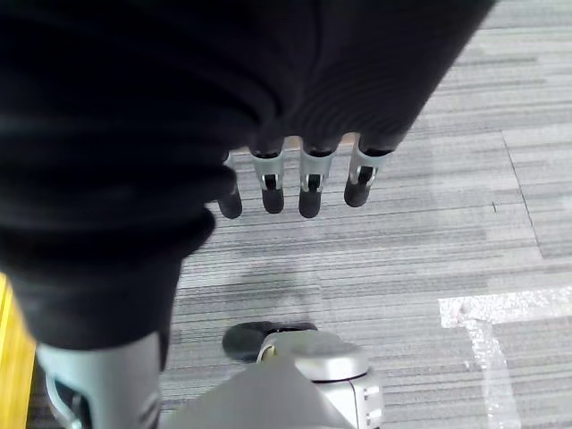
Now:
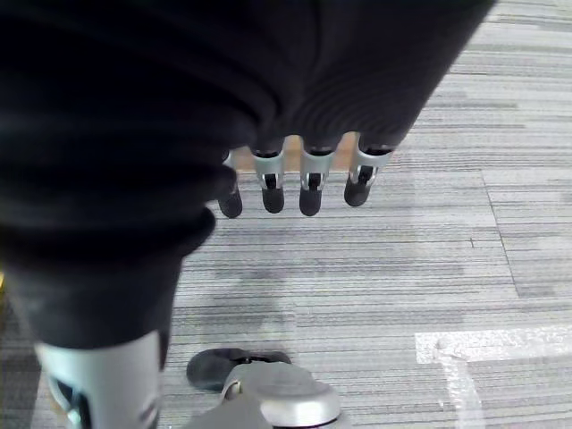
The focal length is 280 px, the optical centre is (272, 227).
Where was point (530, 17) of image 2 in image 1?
out of view
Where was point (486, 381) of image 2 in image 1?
[511, 341]
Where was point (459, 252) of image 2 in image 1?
[481, 217]
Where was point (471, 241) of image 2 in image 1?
[493, 205]
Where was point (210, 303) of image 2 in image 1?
[237, 281]
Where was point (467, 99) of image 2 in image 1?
[484, 56]
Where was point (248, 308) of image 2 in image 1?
[273, 285]
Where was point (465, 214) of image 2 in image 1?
[486, 177]
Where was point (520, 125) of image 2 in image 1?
[541, 80]
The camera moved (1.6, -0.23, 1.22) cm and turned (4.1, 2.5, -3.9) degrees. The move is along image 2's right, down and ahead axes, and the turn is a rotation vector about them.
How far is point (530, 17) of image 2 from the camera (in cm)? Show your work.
Same point in image 1: out of view, so can't triangulate
Depth by eye: about 82.6 cm
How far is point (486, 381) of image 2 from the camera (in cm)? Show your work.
Same point in image 1: (511, 341)
Lens distortion: small
With the camera's turn undone = (511, 341) rotated by (-4.1, -2.5, 3.9) degrees = (489, 376)
Parallax in y = 376 - 381 = -5 px, too small to triangulate
Depth by eye: about 50.1 cm
